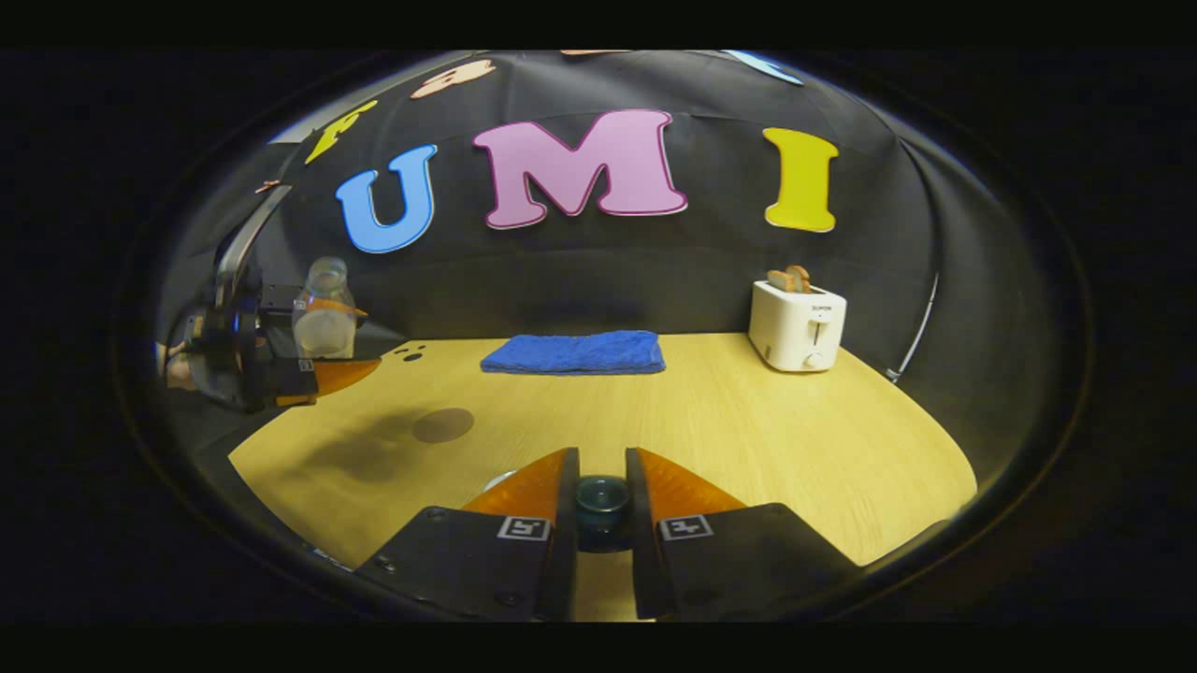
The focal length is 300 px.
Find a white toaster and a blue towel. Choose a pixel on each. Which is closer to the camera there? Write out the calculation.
White toaster: pixel (796, 325), depth ~ 42.6 cm
Blue towel: pixel (621, 351), depth ~ 61.3 cm
Comparison: 42.6 < 61.3
Closer: white toaster
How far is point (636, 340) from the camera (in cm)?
66.5
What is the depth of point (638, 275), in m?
0.64
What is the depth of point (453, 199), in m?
0.56
